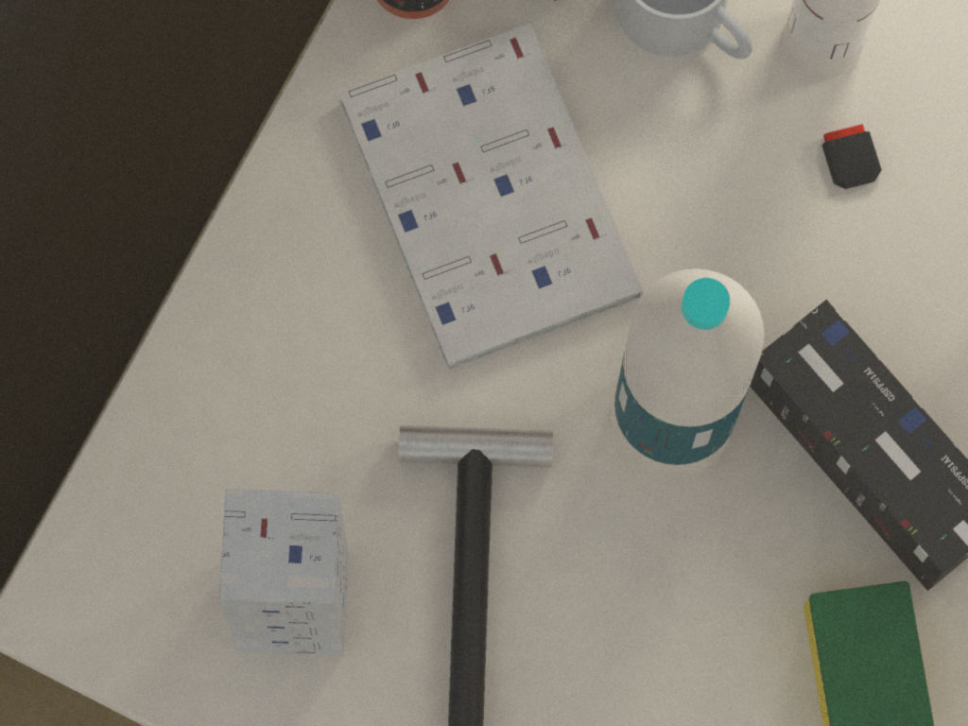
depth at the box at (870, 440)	2.22 m
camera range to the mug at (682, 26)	2.30 m
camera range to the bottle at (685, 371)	2.04 m
